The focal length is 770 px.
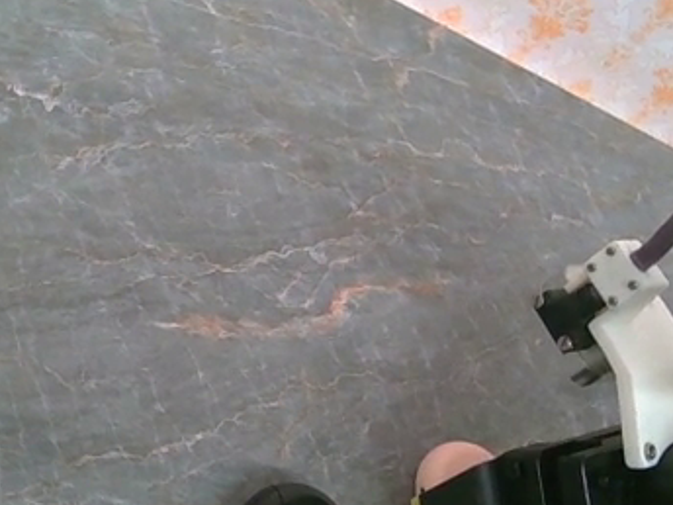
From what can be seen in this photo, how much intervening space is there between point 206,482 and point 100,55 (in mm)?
215

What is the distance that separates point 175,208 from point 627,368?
200mm

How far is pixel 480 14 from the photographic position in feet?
2.030

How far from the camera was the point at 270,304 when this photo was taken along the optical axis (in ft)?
1.155

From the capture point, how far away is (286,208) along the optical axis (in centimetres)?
39.1

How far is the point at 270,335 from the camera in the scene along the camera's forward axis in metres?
0.342

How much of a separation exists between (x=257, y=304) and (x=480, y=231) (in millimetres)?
180

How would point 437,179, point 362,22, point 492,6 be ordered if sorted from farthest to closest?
point 492,6 → point 362,22 → point 437,179

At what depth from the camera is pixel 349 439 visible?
33.6 centimetres

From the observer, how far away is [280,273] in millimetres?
365

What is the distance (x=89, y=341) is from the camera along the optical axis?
0.289 meters

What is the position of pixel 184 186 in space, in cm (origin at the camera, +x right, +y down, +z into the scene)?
(-7.1, -3.0, 36.0)

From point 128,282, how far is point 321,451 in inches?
4.27

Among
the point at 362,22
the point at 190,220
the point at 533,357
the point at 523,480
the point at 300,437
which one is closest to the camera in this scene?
the point at 523,480

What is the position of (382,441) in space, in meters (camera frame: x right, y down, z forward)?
(0.021, 0.086, 0.345)

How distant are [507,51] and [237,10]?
0.272 meters

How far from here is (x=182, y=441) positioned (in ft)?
0.948

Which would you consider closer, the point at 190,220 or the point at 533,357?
the point at 190,220

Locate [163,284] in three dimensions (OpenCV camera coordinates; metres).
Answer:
(-0.074, 0.014, 0.324)

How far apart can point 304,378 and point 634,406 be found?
0.452 feet

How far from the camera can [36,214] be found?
30.6cm

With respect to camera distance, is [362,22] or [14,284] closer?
[14,284]

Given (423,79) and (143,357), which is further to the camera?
(423,79)
